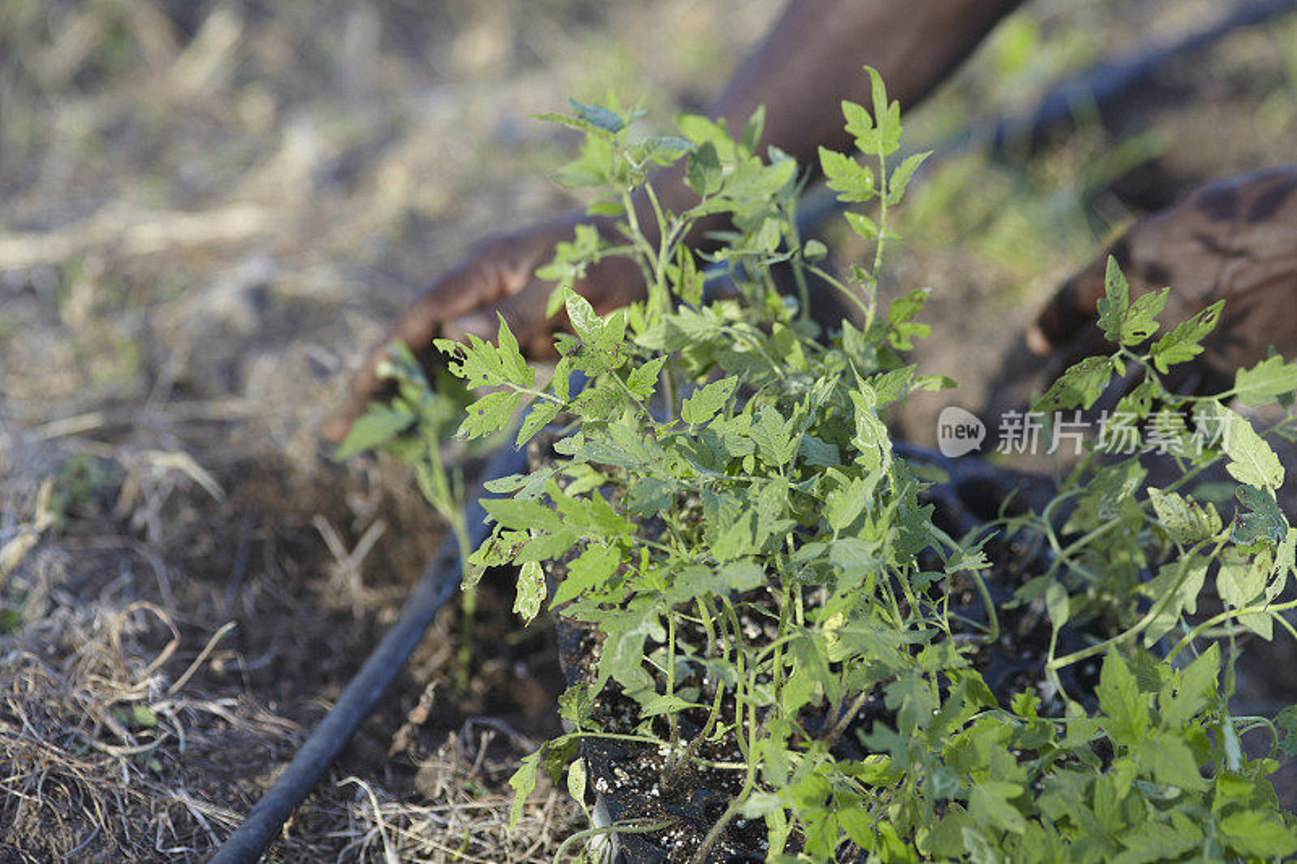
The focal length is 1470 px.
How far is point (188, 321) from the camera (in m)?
1.12
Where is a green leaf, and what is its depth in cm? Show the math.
Pixel: (1121, 701)
Endpoints: (1109, 650), (1132, 743)
Size in the image = √((1132 − 1109)² + (743 − 650)²) = 96 px
Physical size ≈ 3.5 cm
Distance from the camera = focal length × physical size / size in the image = 1470 × 3.5 / 96 = 53.6 cm
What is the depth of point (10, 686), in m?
0.73
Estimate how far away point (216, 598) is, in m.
0.85
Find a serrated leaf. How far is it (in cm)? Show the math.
Pixel: (1174, 594)
Endpoints: (1145, 644), (1197, 555)
Size in the image = √((1197 − 1145)² + (644 − 555)²) = 103 px
Physical size ≈ 4.3 cm
Distance from the camera = focal length × physical size / size in the image = 1470 × 4.3 / 103 = 61.4 cm
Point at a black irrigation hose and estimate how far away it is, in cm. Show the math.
Pixel: (365, 684)
Endpoints: (239, 863), (524, 454)
Size in the image = √((524 − 239)² + (863 − 454)²) = 499 px
Physical size ≈ 25.4 cm
Distance from the camera = focal length × physical size / size in the image = 1470 × 25.4 / 499 = 74.8 cm
